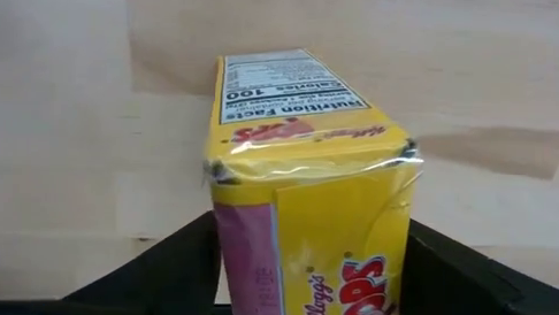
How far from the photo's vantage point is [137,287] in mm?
61

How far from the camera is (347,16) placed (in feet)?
0.604

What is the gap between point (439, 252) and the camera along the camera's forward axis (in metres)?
0.078

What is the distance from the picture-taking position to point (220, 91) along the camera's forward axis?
128 millimetres

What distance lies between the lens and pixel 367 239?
0.085 m

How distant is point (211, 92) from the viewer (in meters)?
0.193

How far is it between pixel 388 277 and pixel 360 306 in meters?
0.010

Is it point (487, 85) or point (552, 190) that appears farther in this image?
point (552, 190)

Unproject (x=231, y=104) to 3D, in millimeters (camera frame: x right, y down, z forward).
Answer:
(-14, -16, 112)

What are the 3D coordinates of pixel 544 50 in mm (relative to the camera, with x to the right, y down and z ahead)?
(143, -58, 202)

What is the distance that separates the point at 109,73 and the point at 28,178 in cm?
8.0

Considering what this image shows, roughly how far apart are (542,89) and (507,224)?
0.095 meters

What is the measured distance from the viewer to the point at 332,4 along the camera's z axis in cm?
18.1

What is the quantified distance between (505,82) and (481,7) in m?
0.046

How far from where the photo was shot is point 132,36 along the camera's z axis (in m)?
0.177

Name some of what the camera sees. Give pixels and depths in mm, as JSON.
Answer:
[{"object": "yellow cereal box", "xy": [312, 219], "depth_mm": 80}]

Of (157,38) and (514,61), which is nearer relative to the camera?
(157,38)

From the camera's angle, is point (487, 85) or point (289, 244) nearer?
point (289, 244)
